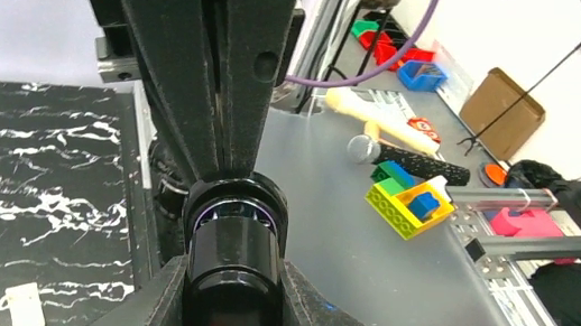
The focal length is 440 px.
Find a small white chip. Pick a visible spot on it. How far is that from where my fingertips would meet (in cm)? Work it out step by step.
Where the fingertips would meet: at (232, 269), depth ~ 14.9 cm
Small white chip: at (24, 298), depth ~ 45.9 cm
Ahead = object depth - fingertip depth = 45.9 - 14.9 = 31.0 cm
Right of the fingertips ~ -22.4 cm
Down from the fingertips ~ 6.9 cm
Total distance = sqrt(ahead**2 + right**2 + down**2) = sqrt(31.0**2 + (-22.4)**2 + 6.9**2) = 38.9 cm
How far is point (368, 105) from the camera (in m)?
0.84
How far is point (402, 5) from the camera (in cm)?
289.7
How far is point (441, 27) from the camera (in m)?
2.63
